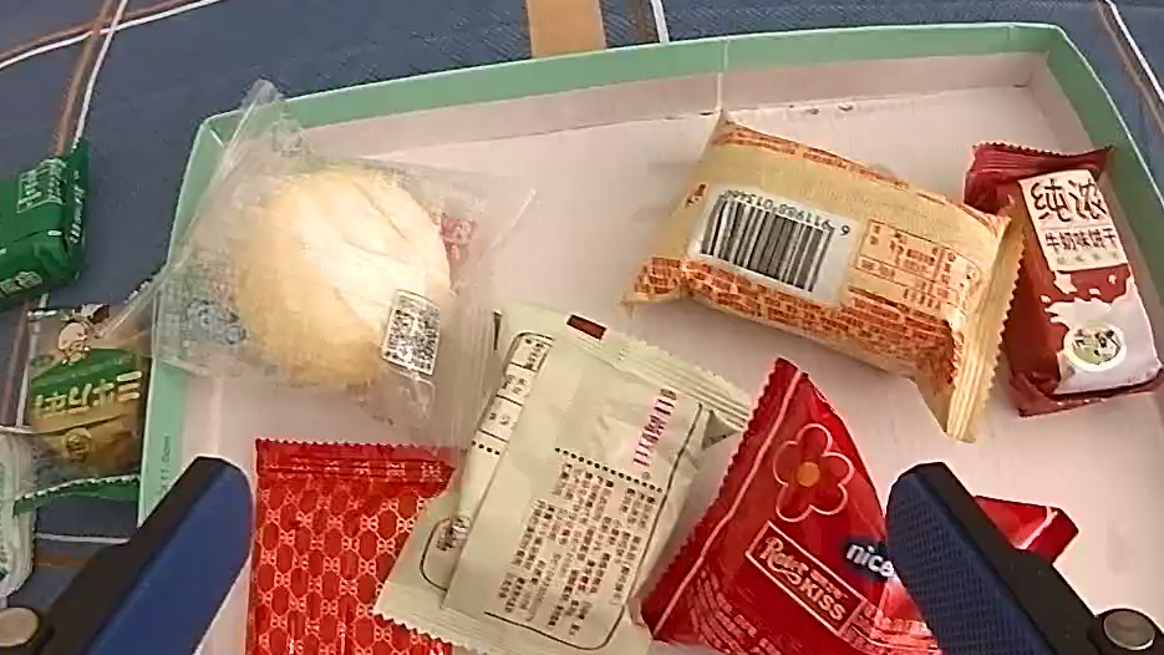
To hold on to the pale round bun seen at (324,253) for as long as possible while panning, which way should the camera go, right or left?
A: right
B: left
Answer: B
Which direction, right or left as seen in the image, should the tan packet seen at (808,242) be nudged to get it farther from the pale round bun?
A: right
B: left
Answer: A
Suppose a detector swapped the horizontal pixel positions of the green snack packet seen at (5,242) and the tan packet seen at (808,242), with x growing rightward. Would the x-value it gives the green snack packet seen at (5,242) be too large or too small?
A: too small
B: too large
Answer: B
